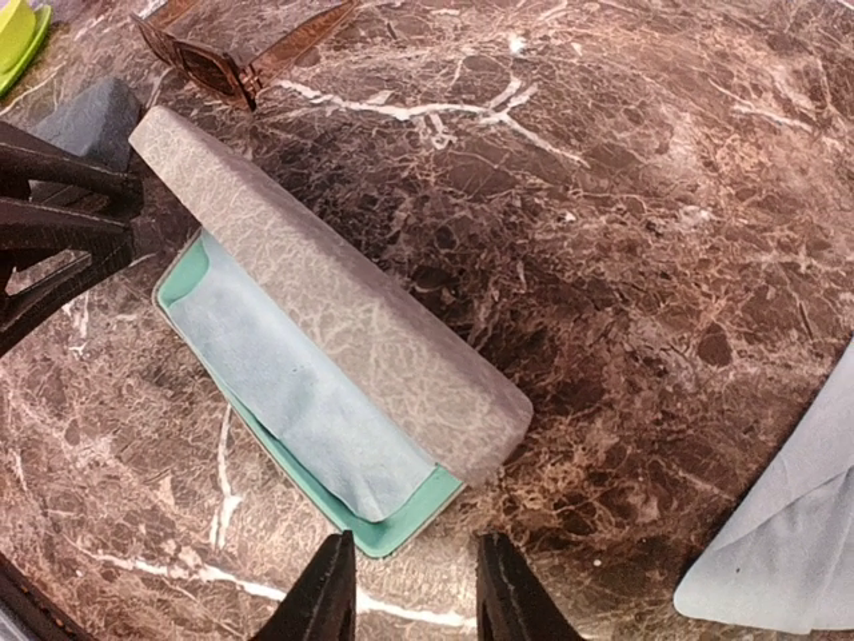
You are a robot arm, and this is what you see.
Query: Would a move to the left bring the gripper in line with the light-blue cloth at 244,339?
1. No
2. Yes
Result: 2.
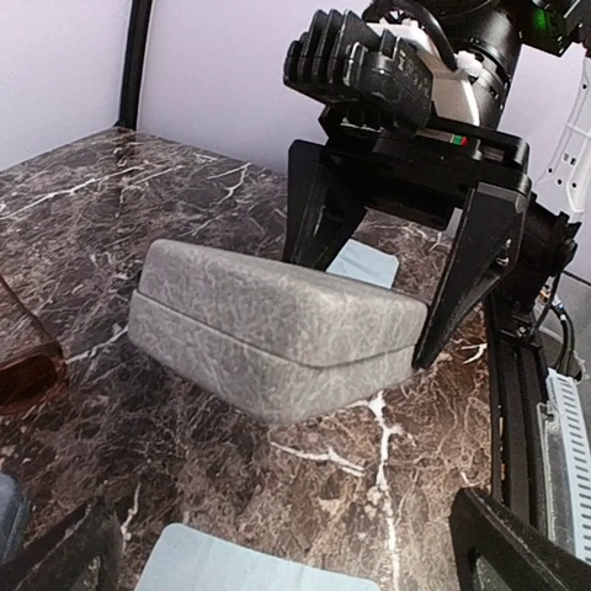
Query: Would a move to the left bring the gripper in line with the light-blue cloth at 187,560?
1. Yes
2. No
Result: 1.
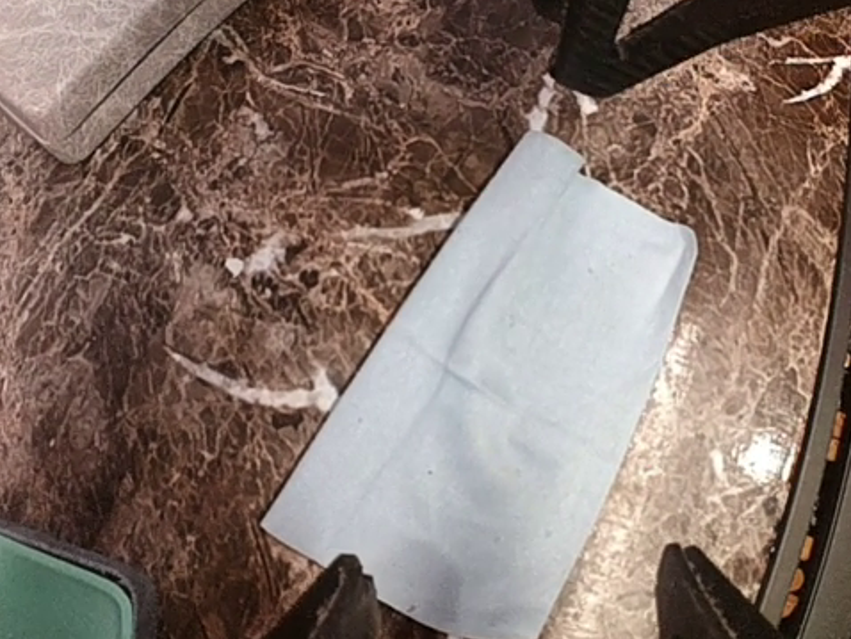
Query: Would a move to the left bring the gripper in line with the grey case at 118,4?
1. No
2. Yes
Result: 2.
